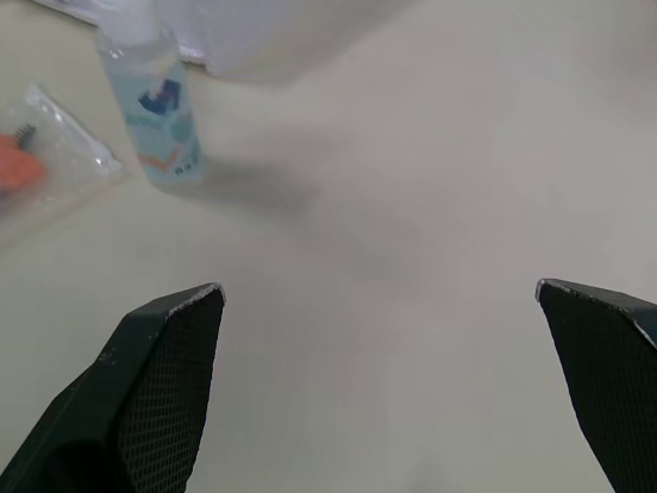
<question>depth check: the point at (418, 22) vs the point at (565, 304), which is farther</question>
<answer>The point at (418, 22)</answer>
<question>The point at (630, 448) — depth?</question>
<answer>69 mm</answer>
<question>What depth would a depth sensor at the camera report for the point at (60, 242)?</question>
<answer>223 mm</answer>
